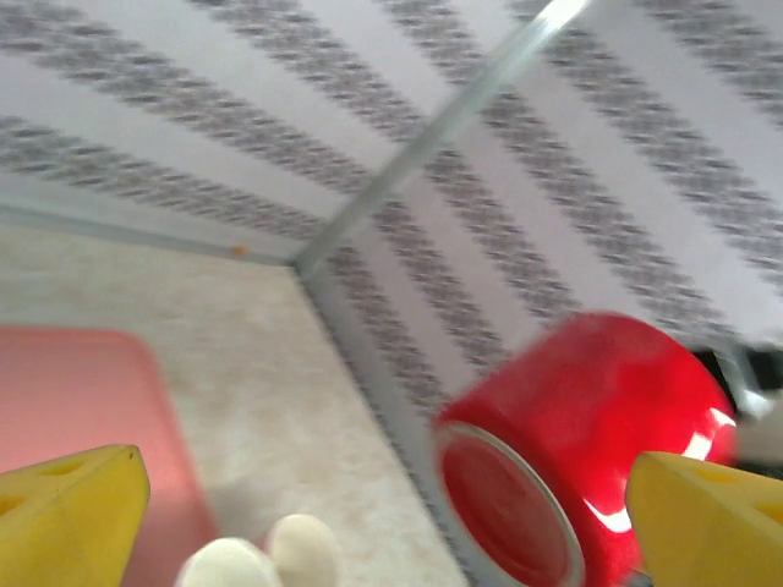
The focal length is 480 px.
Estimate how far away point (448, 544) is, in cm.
81.3
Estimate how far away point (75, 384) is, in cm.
46.6
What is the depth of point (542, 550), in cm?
16.1
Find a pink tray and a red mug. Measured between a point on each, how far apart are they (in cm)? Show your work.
Pink tray: at (80, 390), depth ≈ 46.4 cm
Red mug: at (540, 445), depth ≈ 14.9 cm
Offset across the image ≈ 34.7 cm
Depth offset = 46.4 - 14.9 = 31.5 cm
Total distance = √(offset across the image² + depth offset²) = √(34.7² + 31.5²) = 46.9 cm
